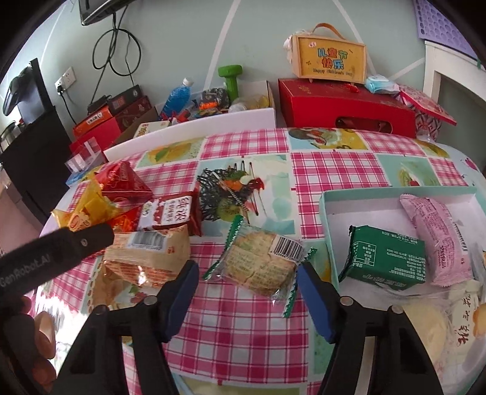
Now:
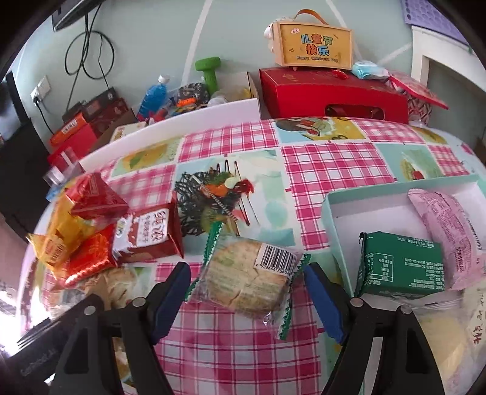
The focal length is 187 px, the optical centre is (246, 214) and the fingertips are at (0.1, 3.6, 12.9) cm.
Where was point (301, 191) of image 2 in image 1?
[304, 190]
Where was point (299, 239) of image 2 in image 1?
[299, 229]
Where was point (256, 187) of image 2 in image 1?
[266, 185]
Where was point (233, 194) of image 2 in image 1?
[246, 189]
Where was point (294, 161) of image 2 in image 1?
[301, 165]
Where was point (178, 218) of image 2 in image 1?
[199, 205]
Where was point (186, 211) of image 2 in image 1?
[205, 200]
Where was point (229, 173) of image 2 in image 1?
[244, 172]
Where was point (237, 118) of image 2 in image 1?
[255, 125]
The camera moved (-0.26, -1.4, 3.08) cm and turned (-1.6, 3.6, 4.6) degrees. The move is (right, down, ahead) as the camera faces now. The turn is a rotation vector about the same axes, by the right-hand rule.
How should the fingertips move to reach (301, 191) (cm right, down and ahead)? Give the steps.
In image 1: (304, 190)
Lens distortion: too large to triangulate
Depth by eye ~ 16.9 cm
Right of the camera = (x - centre x) * depth / focal length = (301 - 246) * 16.9 / 187 = 5.0 cm
Down from the camera = (y - centre y) * depth / focal length = (191 - 214) * 16.9 / 187 = -2.1 cm
From the fingertips = (right, down, depth) - fingertips = (5.0, -2.1, 16.9) - (0.1, 3.6, 12.9) = (4.9, -5.7, 4.0) cm
Between the fingers? no
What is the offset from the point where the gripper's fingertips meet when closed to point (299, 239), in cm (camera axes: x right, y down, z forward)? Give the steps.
In image 1: (299, 229)
Lens distortion: small
Corrected for the turn = (299, 229) rotated by (1.6, -3.6, -4.6) degrees = (287, 220)
Shift in y = 220 - 239 = -19 px
Pixels from centre = 220 - 214 = 6 px
Depth = (focal length * move down - pixels from centre * move ahead) / shift = (187 * (-1.4) - 6 * 3.08) / (-19) = (-261.8 - 18.48) / (-19) = -280.28 / (-19) = 14.8 cm
Right of the camera ~ 4.4 cm
Down from the camera ~ 2.1 cm
From the fingertips = (right, down, depth) - fingertips = (4.4, 2.1, 14.8) - (0.1, 3.6, 12.9) = (4.3, -1.5, 1.9) cm
Between the fingers? no
